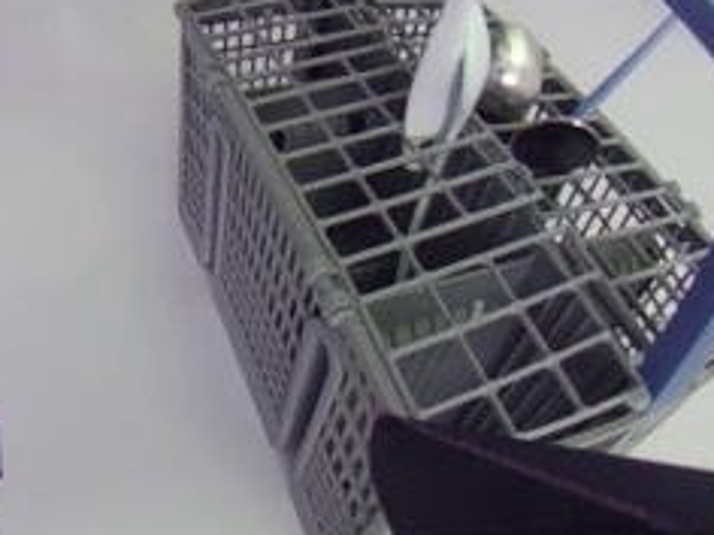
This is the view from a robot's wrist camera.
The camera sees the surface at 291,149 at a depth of 21.5 cm.
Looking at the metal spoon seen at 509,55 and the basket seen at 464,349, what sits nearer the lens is the basket.
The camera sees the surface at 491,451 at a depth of 8.1 cm.
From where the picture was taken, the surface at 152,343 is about 29.2 cm away.
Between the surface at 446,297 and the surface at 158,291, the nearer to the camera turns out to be the surface at 446,297.
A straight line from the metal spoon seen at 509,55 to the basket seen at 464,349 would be 12.0 cm long.
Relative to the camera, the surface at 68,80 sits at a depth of 40.5 cm.
